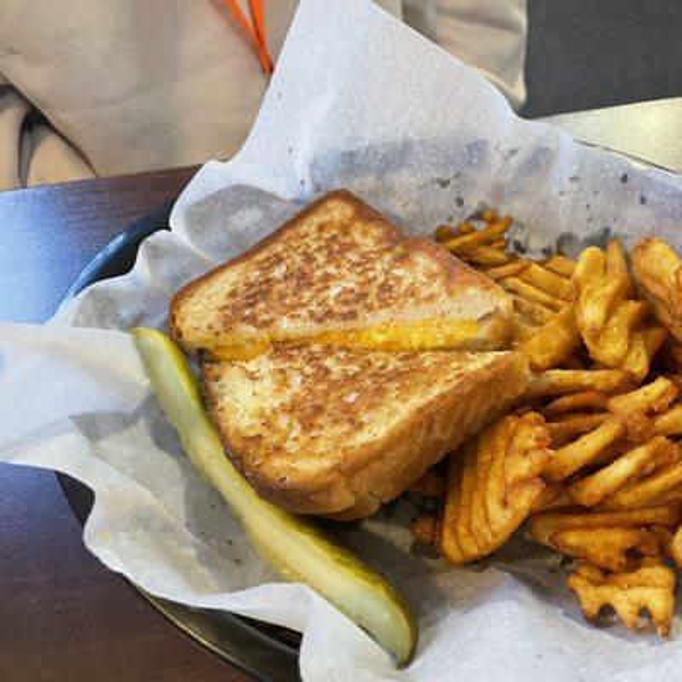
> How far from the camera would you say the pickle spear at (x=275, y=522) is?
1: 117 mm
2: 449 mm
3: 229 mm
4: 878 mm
2
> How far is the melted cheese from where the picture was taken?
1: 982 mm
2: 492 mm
2
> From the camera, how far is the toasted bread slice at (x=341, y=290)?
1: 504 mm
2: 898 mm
1
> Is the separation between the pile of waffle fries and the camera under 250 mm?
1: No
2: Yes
1
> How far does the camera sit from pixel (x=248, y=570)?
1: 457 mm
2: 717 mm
1
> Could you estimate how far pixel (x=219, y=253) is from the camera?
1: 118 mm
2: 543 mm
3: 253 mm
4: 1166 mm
2
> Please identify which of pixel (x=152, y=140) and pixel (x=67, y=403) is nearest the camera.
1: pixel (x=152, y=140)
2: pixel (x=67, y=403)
2
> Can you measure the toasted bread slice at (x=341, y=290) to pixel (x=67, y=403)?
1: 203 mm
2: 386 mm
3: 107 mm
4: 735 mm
3
